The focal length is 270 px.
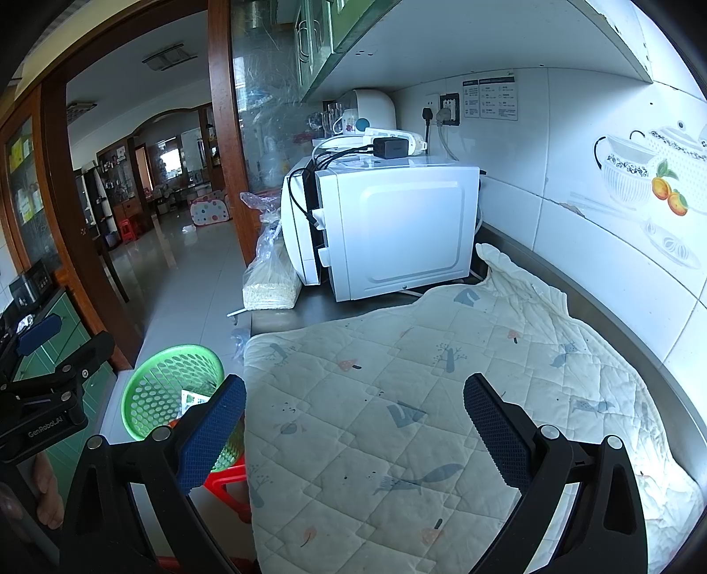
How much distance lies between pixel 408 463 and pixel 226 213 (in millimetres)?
4132

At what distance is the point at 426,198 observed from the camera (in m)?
0.428

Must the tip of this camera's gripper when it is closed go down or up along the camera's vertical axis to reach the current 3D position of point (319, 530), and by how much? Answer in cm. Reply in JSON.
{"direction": "down", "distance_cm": 20.3}

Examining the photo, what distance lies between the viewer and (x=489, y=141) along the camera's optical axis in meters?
0.446

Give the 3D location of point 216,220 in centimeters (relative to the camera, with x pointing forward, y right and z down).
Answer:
(362.6, -206.0, -122.5)

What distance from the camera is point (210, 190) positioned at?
4.573 metres

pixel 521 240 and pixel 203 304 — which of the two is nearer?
pixel 521 240

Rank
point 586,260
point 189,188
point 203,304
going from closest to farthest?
point 586,260 < point 203,304 < point 189,188

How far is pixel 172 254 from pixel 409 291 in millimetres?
3460

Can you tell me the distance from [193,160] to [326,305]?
6.089 meters

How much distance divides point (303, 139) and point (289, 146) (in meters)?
0.073

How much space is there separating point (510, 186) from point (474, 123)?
0.575 ft

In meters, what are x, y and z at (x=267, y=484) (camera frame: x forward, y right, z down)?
(0.252, -0.099, 0.213)

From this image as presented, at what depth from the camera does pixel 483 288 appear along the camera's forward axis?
1.642 feet

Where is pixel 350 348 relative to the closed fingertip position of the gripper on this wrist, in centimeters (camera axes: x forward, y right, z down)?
(29.9, -0.5, 3.8)

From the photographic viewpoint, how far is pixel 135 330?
1.526 meters

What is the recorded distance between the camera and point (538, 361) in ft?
1.175

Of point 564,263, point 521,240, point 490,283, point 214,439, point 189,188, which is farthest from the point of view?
point 189,188

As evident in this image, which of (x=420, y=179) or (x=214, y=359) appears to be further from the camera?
(x=214, y=359)

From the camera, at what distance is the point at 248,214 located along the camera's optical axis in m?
1.115

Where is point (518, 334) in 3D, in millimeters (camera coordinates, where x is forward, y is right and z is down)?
(413, 290, 58)

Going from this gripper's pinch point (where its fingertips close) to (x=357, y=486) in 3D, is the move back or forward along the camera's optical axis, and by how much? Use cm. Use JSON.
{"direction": "forward", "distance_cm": 12.1}

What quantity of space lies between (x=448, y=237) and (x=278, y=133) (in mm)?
965

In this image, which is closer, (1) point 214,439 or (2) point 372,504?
(1) point 214,439

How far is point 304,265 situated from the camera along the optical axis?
1.802 feet

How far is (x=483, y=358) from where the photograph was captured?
38.2 centimetres

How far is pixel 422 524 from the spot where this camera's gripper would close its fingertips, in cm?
22.1
